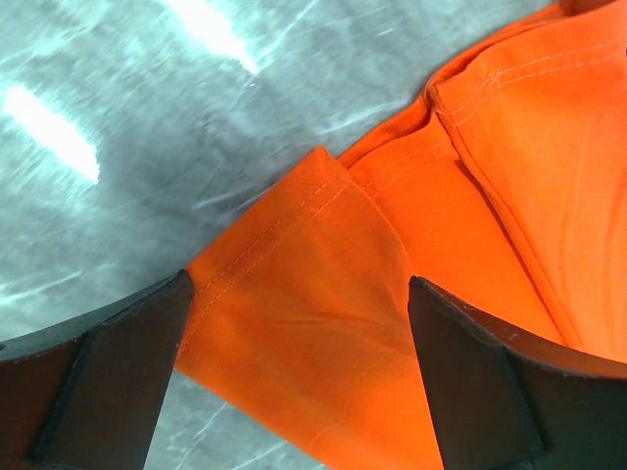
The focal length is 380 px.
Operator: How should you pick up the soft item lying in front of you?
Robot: Pinch a raised fold and lift gently
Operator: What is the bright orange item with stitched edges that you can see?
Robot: A piece of cloth
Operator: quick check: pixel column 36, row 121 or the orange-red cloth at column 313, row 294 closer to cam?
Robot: pixel column 36, row 121
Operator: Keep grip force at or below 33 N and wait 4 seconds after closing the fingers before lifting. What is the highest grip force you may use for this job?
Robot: 33 N
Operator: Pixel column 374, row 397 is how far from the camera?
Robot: about 198 mm
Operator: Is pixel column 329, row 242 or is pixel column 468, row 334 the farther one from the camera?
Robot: pixel column 329, row 242
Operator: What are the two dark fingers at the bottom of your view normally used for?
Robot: Gripping and holding objects
